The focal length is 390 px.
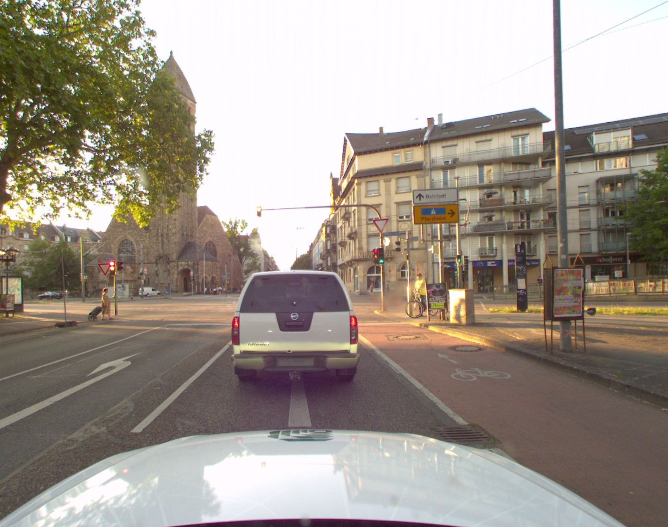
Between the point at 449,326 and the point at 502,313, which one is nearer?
the point at 449,326

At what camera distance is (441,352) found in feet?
27.4

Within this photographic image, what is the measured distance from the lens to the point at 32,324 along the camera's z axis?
16.0 meters

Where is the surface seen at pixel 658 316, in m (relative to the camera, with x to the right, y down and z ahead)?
(11.18, 1.87, 14.83)

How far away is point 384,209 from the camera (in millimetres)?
51354

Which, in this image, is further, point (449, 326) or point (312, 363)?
point (449, 326)

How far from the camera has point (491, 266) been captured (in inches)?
2010

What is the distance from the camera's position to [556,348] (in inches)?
305

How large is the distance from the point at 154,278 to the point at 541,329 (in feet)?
256

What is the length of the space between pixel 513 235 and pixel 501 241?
1.56m

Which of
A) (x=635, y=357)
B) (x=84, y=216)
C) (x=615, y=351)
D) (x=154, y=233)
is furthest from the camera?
(x=154, y=233)

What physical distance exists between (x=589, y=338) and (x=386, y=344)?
4.27m

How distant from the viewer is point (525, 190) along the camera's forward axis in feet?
159

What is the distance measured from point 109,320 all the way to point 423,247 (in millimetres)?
38089

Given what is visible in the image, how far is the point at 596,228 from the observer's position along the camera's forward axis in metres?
48.1

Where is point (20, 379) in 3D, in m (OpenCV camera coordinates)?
(-5.52, 2.01, 6.24)

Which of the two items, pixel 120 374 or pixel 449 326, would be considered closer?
pixel 120 374

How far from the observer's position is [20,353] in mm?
9196

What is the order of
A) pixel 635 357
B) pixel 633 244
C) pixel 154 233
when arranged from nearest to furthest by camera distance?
pixel 635 357
pixel 633 244
pixel 154 233

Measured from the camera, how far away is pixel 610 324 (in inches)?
441

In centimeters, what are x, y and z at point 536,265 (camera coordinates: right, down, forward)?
(2377, 41, 4949)

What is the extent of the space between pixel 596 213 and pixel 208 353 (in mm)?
51793

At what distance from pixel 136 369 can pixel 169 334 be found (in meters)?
5.18
